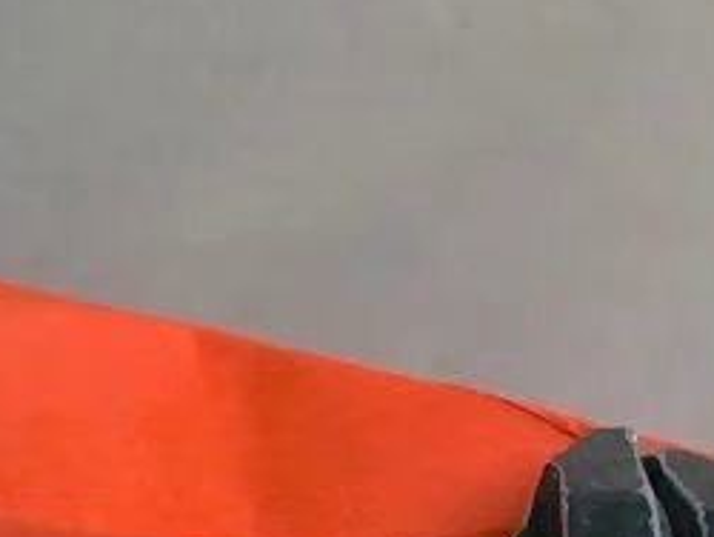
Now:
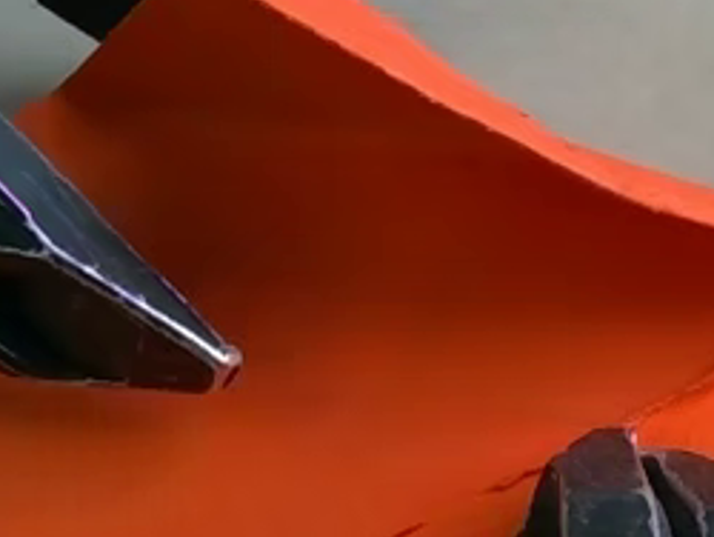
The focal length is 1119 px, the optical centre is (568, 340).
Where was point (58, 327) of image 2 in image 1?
moved
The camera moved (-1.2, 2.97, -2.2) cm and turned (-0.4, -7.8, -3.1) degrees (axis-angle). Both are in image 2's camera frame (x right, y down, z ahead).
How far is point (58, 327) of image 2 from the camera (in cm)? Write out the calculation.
Same point in image 1: it moved, so can't triangulate
Depth by eye ≈ 10.5 cm
